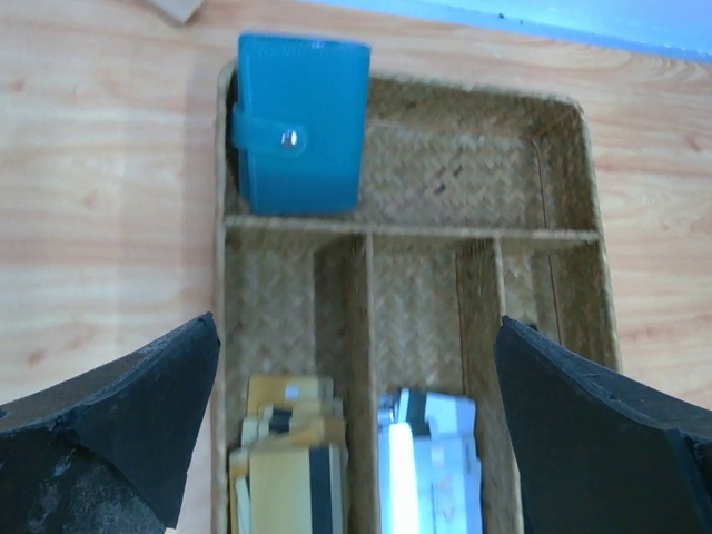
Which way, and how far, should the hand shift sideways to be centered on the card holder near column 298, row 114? Left by 3.7 centimetres.
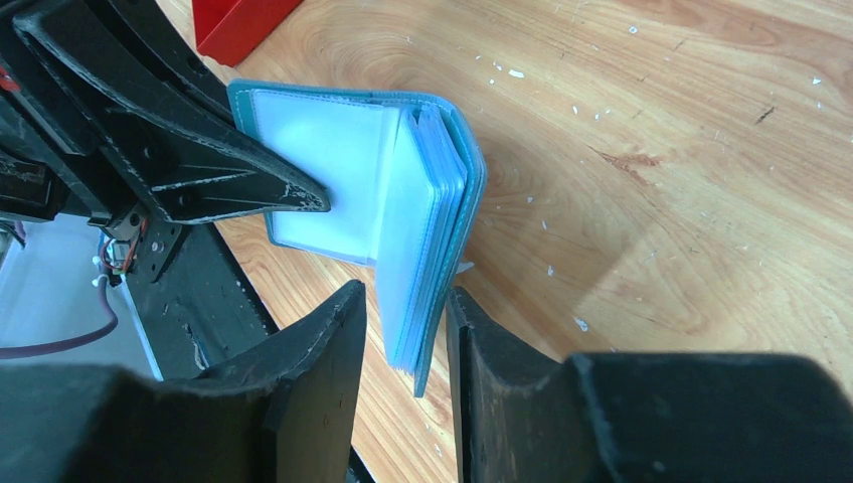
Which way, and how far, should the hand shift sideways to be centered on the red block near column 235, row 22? Left by 13.8 centimetres.
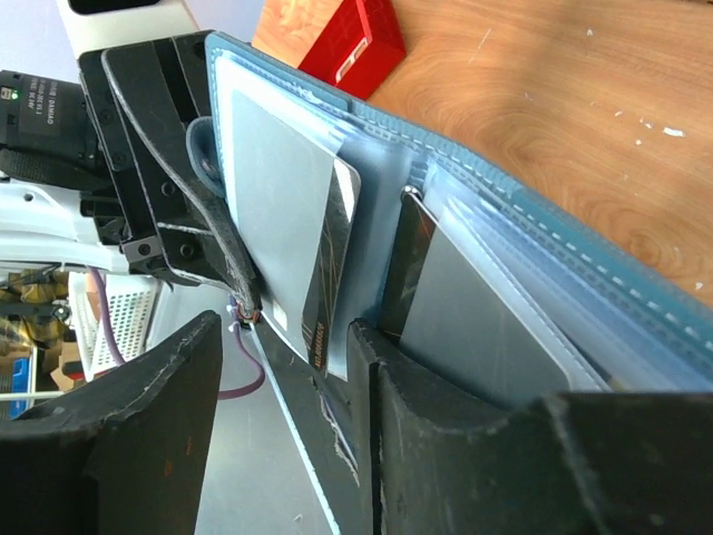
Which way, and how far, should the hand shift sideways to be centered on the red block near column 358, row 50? Right by 4.6 centimetres.
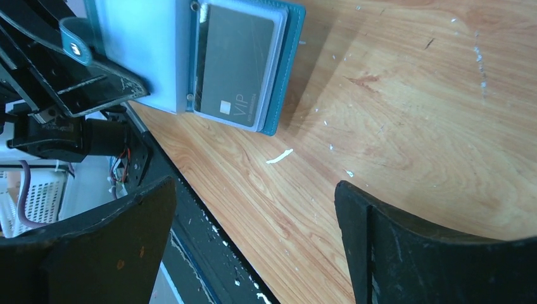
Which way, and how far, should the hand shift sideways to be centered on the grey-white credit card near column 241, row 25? Left by 1.1 centimetres.
